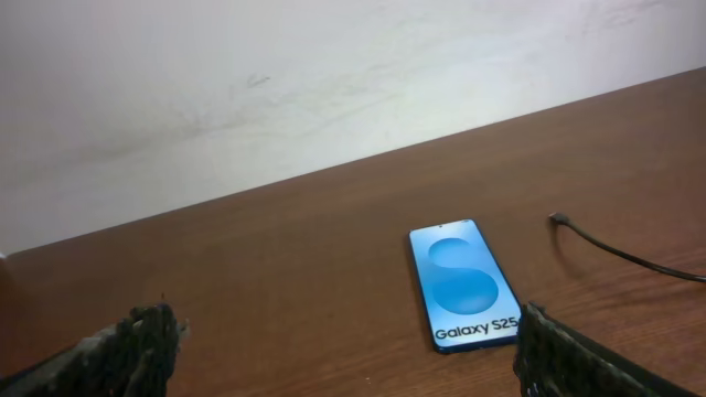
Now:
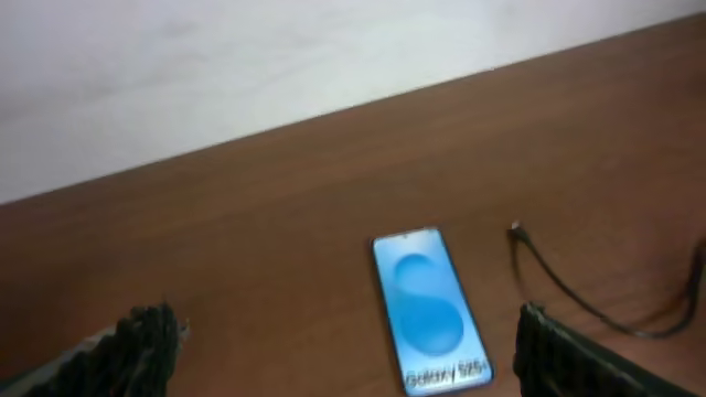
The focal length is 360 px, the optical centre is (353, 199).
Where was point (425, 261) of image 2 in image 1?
[459, 243]
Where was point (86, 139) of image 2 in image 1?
[180, 171]
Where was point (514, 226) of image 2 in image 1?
[552, 214]
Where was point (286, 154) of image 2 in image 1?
[337, 183]
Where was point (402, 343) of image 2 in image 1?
[433, 306]
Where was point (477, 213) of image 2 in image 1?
[514, 209]
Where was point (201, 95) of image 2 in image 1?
[271, 135]
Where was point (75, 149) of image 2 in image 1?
[171, 180]
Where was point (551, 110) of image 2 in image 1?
[589, 134]
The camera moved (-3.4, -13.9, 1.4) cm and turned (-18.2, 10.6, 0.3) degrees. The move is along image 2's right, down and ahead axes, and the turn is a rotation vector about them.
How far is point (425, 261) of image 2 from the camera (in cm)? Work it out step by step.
Same point in image 1: (459, 243)
Lens distortion: small
With the camera's turn undone = (459, 243) rotated by (18.2, -10.6, -0.3) degrees = (390, 127)
Parallax in y = 127 - 261 = -134 px
Pixels from centre = 127 - 199 = -72 px
Depth = (focal length × move down - pixels from centre × move ahead) / parallax = (360 × (-13.9) - (-72) × 1.4) / (-134) = (-5004 - (-100.8)) / (-134) = -4903.2 / (-134) = 36.6 cm
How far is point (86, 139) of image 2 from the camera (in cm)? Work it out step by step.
Same point in image 1: (180, 171)
Lens distortion: small
With the camera's turn undone = (180, 171) rotated by (18.2, -10.6, -0.3) degrees = (68, 38)
Parallax in y = 38 - 139 = -101 px
Pixels from centre = 38 - 199 = -161 px
Depth = (focal length × move down - pixels from centre × move ahead) / parallax = (360 × (-13.9) - (-161) × 1.4) / (-101) = (-5004 - (-225.4)) / (-101) = -4778.6 / (-101) = 47.3 cm
